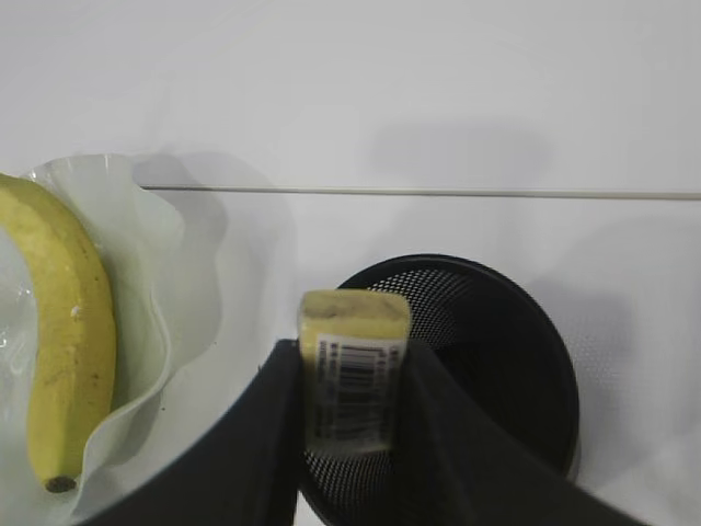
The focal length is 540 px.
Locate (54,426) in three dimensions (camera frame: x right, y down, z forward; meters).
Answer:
(-0.146, 0.090, 0.265)

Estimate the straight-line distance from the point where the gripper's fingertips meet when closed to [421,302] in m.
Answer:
0.077

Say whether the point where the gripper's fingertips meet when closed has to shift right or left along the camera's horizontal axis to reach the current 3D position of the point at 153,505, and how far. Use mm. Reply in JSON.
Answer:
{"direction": "left", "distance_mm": 22}

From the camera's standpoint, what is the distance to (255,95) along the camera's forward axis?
1.245 feet

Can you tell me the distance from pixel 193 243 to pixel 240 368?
0.095m

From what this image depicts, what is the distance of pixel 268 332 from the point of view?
295 mm

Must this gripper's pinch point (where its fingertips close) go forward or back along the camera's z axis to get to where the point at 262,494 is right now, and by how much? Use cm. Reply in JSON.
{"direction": "back", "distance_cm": 5.5}

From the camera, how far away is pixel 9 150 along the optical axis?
1.557 ft

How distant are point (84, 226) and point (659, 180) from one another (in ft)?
1.086

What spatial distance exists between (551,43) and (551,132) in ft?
0.193

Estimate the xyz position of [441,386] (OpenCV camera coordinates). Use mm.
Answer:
(15, 25, 94)

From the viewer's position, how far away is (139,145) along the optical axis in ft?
1.340

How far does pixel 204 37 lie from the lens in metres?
0.431

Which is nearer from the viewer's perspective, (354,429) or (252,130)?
(354,429)

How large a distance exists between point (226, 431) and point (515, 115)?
253 mm

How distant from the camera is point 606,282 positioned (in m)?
0.238

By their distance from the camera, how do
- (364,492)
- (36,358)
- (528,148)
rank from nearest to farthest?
(364,492) → (528,148) → (36,358)

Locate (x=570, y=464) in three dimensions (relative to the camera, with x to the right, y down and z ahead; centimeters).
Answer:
(5.2, 5.3, 13.0)

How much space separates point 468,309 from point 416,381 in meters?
0.105

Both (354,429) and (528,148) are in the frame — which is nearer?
(354,429)

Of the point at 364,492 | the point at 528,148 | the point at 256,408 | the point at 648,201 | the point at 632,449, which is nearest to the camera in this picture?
the point at 256,408

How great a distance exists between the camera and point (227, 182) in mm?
356

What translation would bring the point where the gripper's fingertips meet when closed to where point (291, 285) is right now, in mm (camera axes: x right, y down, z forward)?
(-33, -1, 181)

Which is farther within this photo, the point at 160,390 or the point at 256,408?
the point at 160,390

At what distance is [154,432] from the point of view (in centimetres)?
29.6

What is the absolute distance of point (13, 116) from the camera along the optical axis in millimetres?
495

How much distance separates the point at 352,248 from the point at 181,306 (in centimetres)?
11.0
